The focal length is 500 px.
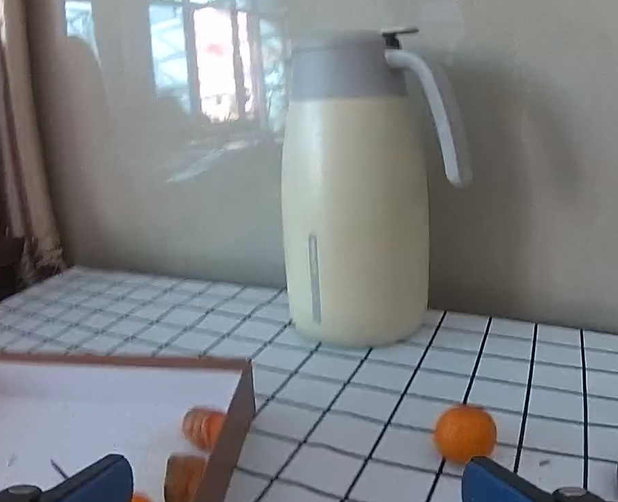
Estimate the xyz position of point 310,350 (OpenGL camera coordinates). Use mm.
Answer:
(1, -89, -453)

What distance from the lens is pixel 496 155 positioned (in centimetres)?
48.2

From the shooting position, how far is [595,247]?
45.8cm

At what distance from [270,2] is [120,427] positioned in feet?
1.551

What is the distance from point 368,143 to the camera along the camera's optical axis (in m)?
0.405

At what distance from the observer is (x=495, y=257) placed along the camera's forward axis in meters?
0.510

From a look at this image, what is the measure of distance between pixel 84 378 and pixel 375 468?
0.776ft

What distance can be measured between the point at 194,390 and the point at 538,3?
468mm

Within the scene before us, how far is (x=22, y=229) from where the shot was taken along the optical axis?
0.759 metres

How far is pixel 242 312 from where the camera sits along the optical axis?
1.787 feet

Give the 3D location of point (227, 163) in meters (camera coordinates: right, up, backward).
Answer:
(-0.100, 0.111, -0.626)

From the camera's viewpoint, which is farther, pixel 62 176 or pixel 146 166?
pixel 62 176

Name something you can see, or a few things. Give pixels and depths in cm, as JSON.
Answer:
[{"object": "tray", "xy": [236, 423], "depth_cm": 31.3}]

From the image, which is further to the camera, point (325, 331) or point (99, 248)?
point (99, 248)

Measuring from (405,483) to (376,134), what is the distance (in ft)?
0.867

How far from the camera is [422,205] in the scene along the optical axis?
0.438 m

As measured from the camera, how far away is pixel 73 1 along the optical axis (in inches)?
26.09

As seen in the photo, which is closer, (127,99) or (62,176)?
(127,99)
